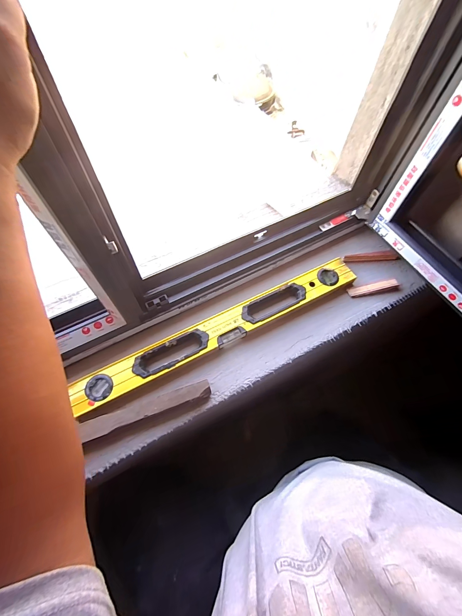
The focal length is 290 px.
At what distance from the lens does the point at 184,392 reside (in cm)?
48.5

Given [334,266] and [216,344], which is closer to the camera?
[216,344]

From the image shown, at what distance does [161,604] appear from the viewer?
433 mm

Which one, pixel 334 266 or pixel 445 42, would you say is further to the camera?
pixel 334 266

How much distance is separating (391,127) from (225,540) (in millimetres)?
782

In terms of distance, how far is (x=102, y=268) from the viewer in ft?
1.238

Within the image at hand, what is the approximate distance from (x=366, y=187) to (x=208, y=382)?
0.532m

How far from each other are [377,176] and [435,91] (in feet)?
0.515

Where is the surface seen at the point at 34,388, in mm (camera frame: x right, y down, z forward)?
(-122, 50, 180)

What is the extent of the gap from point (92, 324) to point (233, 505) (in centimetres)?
42.9

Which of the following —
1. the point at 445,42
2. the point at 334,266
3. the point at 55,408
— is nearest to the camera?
the point at 55,408

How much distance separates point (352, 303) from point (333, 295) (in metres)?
0.041

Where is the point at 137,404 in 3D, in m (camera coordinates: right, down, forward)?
(-0.155, 0.159, 0.480)

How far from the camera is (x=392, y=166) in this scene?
578mm

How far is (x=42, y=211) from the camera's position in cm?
28.5

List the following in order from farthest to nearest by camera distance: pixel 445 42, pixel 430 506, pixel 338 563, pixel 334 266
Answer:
pixel 334 266
pixel 445 42
pixel 430 506
pixel 338 563

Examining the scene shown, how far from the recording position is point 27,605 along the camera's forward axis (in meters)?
0.149

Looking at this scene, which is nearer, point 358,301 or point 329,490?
point 329,490

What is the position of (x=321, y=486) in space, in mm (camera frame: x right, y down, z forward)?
(124, 247, 400)

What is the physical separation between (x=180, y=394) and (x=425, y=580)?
1.161ft

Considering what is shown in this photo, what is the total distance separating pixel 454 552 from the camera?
23.0cm

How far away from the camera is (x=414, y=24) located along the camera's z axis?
48.5cm

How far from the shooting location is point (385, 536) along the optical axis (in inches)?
11.59
